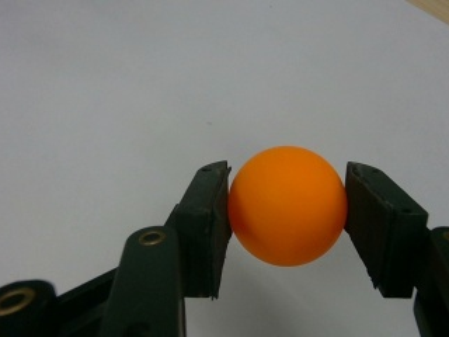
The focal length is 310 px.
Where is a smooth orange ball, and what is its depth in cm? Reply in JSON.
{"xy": [288, 198], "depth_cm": 7.9}
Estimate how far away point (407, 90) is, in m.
0.24
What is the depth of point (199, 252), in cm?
7.1
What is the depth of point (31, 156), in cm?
17.0
